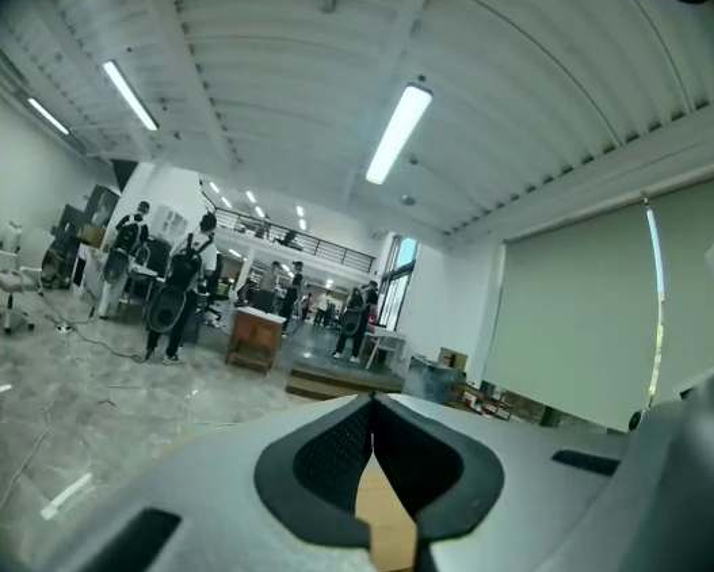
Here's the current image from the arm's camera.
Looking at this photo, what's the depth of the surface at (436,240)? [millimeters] Around 3381 mm.
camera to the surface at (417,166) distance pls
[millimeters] Around 2100 mm.
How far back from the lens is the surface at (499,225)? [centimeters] Around 226.2 cm.
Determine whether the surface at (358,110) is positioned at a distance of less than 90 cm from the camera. No.
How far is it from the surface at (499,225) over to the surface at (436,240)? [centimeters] Around 120.0 cm.
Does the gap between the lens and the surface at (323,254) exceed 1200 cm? No.
